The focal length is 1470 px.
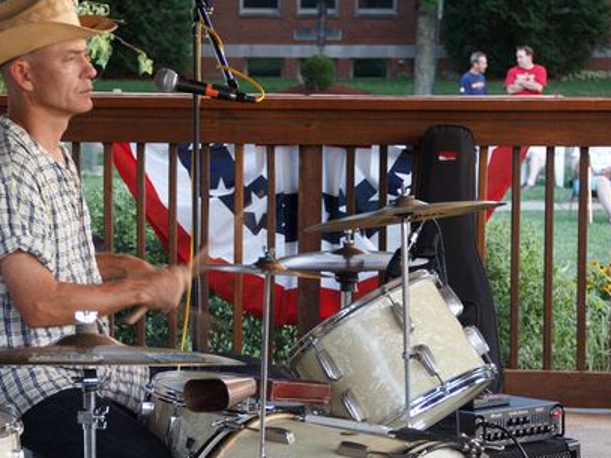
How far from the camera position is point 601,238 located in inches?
562

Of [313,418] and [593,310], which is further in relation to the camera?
[593,310]

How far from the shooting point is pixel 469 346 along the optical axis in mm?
4203

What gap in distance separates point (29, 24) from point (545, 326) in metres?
3.06

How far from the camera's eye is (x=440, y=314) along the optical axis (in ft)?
13.7

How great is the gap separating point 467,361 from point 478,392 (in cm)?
10

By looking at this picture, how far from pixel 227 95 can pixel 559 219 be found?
452 inches

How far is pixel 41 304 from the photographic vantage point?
348 cm

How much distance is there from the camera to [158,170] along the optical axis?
647cm

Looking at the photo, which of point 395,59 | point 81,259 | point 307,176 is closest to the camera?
point 81,259

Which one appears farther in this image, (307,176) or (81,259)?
(307,176)

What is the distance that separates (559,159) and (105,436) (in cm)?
1490

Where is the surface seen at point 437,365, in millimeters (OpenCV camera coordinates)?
(362, 375, 4057)

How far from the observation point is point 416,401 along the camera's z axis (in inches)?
157

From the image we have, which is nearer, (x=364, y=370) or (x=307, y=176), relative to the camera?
(x=364, y=370)

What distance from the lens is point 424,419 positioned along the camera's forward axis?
3.98 metres

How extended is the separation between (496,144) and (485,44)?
99.9 ft

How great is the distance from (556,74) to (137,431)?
113ft

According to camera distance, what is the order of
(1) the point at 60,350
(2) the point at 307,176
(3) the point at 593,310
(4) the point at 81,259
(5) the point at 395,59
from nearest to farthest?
(1) the point at 60,350
(4) the point at 81,259
(2) the point at 307,176
(3) the point at 593,310
(5) the point at 395,59

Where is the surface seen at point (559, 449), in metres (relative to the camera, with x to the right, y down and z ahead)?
(0.74, 0.64, 4.32)

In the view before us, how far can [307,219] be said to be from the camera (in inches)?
243

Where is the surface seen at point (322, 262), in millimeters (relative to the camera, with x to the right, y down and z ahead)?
(50, 100, 4478)

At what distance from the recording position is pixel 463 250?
567 centimetres
